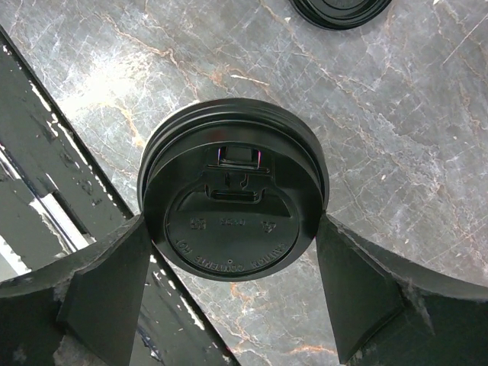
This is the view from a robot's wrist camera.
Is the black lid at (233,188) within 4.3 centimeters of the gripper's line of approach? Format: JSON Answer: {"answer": true}
